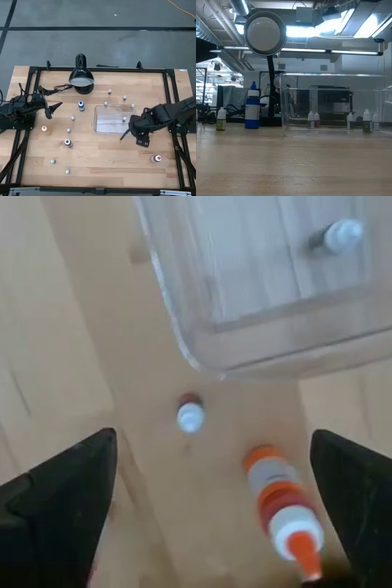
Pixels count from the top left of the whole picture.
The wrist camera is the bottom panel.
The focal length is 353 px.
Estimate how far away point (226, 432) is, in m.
0.277
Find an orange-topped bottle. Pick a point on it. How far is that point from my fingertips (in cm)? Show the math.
Where the fingertips would meet: pixel (220, 452), depth ≈ 10.9 cm
Orange-topped bottle: pixel (280, 504), depth ≈ 20.8 cm
Forward = object depth − fingertip depth = 20.8 − 10.9 = 9.9 cm
Right of the fingertips ≈ 4.5 cm
Down from the fingertips ≈ 4.8 cm
Distance = √(forward² + right² + down²) = √(9.9² + 4.5² + 4.8²) = 11.9 cm
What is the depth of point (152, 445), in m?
0.281
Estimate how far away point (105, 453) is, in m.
0.093
